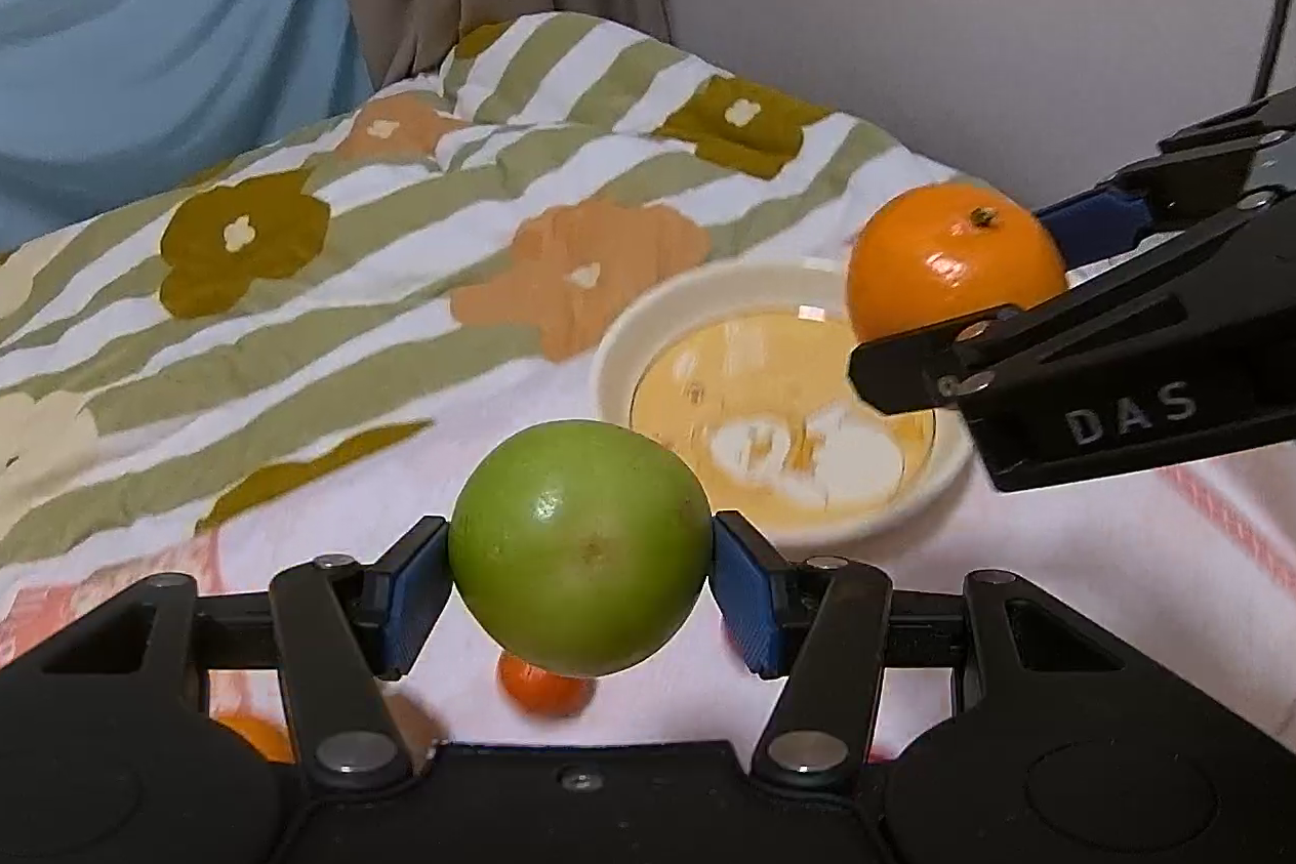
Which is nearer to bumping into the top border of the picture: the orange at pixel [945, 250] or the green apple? The orange.
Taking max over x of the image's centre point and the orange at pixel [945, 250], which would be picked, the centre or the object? The object.
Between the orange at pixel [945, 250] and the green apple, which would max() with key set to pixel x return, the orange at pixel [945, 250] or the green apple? The orange.
